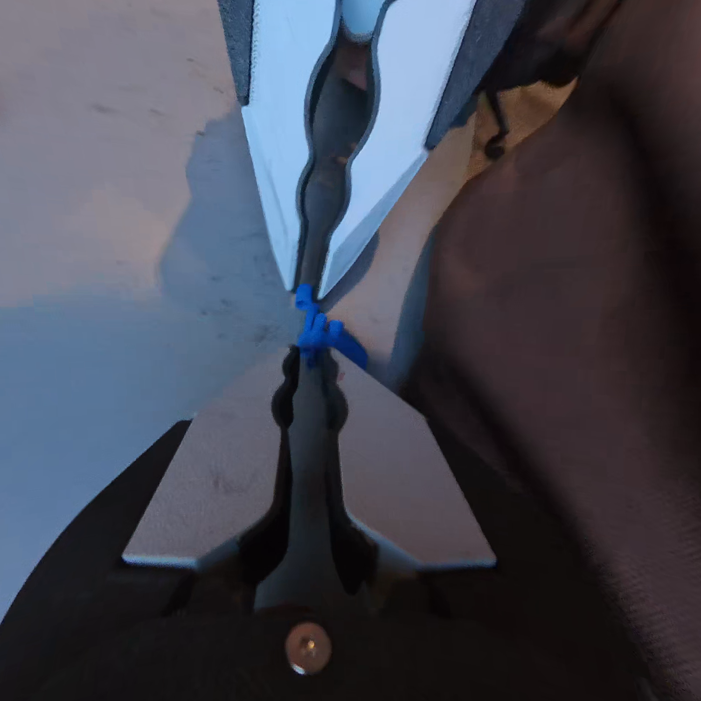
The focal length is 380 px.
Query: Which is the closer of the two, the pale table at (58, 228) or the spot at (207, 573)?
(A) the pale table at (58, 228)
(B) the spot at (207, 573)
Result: B
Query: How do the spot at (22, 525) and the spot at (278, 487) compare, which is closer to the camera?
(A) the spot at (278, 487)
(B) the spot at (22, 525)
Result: A
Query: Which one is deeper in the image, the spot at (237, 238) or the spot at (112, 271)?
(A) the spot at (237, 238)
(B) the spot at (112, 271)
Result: A
